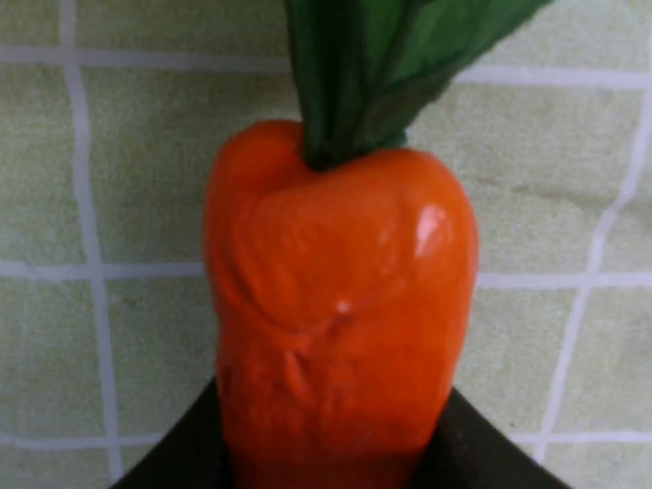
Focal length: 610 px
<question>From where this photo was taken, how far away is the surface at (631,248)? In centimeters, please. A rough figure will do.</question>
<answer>Approx. 12 cm.</answer>
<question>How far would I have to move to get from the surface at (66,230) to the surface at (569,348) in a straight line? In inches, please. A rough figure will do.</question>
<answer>Approx. 4 in.</answer>
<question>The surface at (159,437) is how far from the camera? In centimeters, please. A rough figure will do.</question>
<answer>Approx. 13 cm.</answer>
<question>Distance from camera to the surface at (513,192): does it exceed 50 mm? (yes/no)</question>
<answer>Yes.</answer>
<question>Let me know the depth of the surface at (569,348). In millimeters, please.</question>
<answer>Approx. 129 mm.</answer>
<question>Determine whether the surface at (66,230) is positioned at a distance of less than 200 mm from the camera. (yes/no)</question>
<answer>Yes.</answer>
